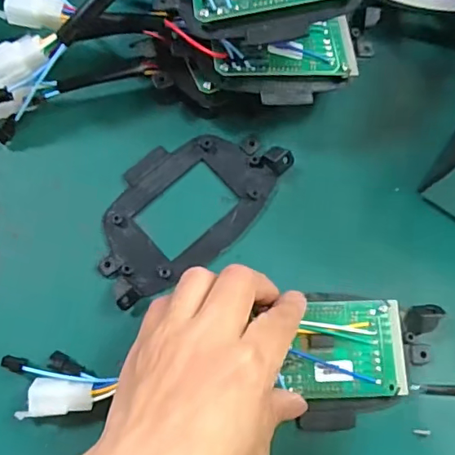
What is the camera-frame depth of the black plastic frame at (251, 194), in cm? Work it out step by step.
Opposite edges: (116, 305), (294, 158)
Actual span across the view ≈ 12.9 cm
Span in pixels = √((294 − 116)² + (305 − 158)²) = 231 px
Focal length ≈ 510 px
Depth = focal length × actual span ÷ span in pixels = 510 × 12.9 ÷ 231 = 28.5 cm
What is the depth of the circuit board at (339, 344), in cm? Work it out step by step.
Opposite edges: (278, 377), (407, 377)
Actual span across the view ≈ 6.7 cm
Span in pixels = 407 − 278 = 129 px
Depth = focal length × actual span ÷ span in pixels = 510 × 6.7 ÷ 129 = 26.5 cm
